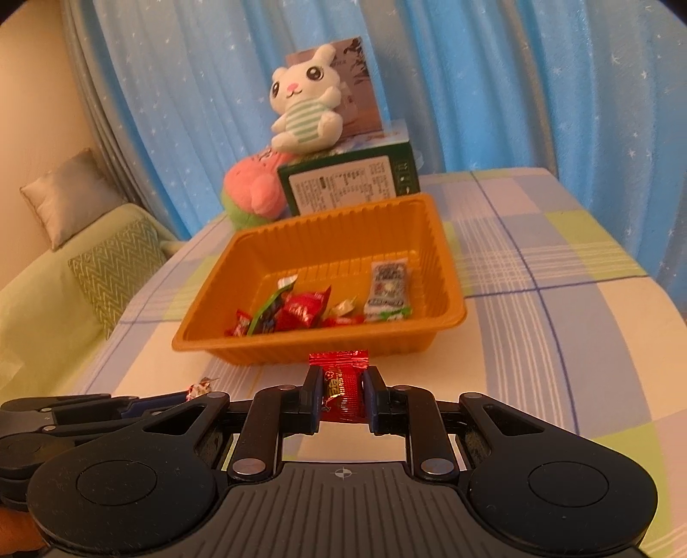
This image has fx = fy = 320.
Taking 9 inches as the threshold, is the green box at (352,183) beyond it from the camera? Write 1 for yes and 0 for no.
1

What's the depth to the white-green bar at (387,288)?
About 12.9 inches

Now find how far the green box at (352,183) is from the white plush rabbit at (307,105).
About 5.6 inches

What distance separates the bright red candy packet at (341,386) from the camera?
About 5.3 inches

